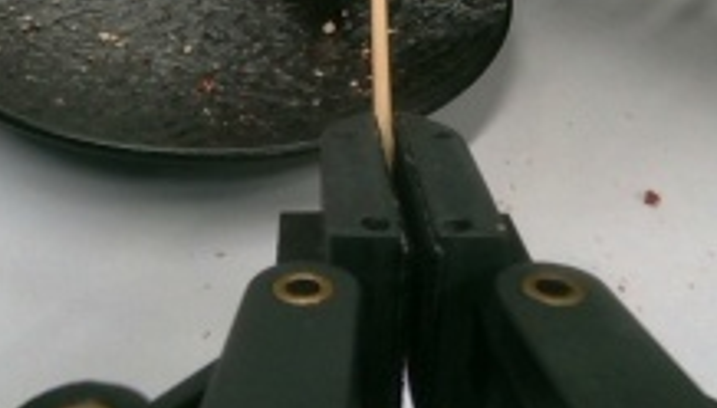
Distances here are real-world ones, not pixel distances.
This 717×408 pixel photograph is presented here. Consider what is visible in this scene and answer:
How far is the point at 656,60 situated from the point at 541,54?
0.044 m

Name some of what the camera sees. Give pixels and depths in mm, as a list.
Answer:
- plate (24,70): 196 mm

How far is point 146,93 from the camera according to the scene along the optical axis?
202mm

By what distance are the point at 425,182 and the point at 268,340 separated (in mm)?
32

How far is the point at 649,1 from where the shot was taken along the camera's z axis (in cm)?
29.8

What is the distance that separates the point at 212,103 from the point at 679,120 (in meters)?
0.157

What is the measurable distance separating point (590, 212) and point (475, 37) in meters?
0.066

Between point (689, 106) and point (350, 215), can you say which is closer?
point (350, 215)

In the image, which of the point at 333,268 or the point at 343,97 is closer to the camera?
the point at 333,268

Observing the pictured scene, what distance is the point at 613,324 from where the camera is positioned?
67 millimetres

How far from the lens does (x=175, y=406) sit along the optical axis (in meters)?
0.066

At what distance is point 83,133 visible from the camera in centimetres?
17.5

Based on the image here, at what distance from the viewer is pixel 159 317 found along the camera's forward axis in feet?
0.562

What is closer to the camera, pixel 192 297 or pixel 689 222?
pixel 192 297

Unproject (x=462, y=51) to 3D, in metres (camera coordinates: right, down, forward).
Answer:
(0.032, -0.049, 0.225)

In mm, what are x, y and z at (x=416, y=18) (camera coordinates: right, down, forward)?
(20, -65, 244)

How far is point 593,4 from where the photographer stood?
29.2 centimetres

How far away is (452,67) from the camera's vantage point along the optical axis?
21.9 cm
